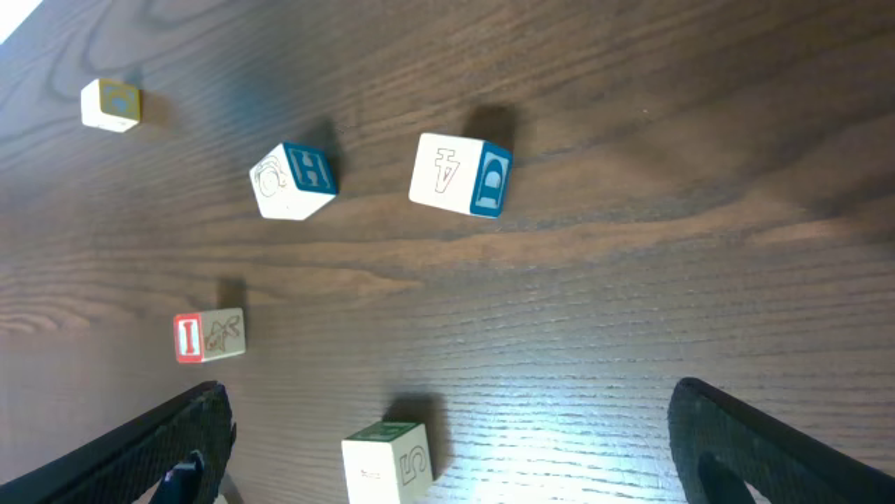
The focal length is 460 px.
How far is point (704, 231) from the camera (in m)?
0.16
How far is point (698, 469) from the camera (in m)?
0.08
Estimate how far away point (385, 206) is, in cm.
23.9
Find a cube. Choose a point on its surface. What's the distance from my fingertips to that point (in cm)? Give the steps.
Where the fingertips would meet: at (442, 416), depth ~ 9.5 cm
Cube: at (294, 181), depth ~ 23.2 cm
Forward = object depth - fingertip depth = 23.2 - 9.5 = 13.7 cm
Right of the fingertips ~ -7.6 cm
Down from the fingertips ~ -7.0 cm
Straight-line distance = sqrt(forward**2 + right**2 + down**2) = sqrt(13.7**2 + (-7.6)**2 + (-7.0)**2) = 17.2 cm
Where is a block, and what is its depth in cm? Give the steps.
Pixel: (462, 167)
Opposite edges: (414, 165), (506, 183)
Apparent size = sqrt((506 - 414)**2 + (183 - 165)**2) = 94 px
Actual size ~ 4.0 cm
Distance from the camera = focal length * actual size / apparent size = 460 * 4.0 / 94 = 19.6 cm
